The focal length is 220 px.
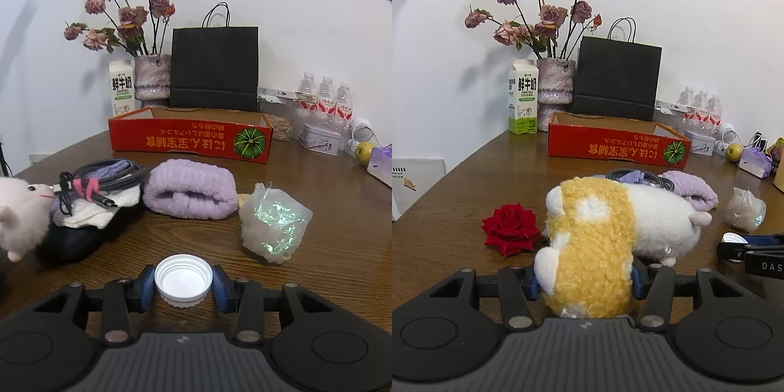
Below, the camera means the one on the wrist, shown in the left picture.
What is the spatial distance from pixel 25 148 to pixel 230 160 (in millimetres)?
1285

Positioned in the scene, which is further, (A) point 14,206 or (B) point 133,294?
(A) point 14,206

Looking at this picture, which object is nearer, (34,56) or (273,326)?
(273,326)

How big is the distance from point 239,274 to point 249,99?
519 mm

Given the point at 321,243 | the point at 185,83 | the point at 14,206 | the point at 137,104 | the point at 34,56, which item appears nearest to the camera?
the point at 14,206

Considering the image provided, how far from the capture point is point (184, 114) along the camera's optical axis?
612mm

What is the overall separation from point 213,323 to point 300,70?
0.728 metres

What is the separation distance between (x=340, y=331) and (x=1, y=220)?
7.16 inches

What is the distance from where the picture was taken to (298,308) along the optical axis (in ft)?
0.219

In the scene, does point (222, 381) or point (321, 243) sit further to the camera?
point (321, 243)

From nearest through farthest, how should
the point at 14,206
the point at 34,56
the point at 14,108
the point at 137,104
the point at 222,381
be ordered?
the point at 222,381 → the point at 14,206 → the point at 137,104 → the point at 34,56 → the point at 14,108

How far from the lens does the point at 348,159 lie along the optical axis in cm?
53.3

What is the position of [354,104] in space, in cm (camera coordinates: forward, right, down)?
(55.1, 51.3, -30.9)

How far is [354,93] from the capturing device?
535 mm

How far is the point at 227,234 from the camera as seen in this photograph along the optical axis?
219 mm

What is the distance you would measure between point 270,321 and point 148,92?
66.1 centimetres

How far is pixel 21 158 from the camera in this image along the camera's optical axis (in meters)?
1.106

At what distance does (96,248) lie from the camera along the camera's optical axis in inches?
7.63

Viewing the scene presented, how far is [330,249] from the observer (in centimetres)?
20.1

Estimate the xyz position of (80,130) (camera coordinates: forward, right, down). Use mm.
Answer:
(898, -517, -311)

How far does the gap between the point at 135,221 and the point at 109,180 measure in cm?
5.4

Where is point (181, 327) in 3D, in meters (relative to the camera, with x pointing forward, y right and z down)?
(0.129, -0.009, 0.087)

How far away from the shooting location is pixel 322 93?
0.563 meters
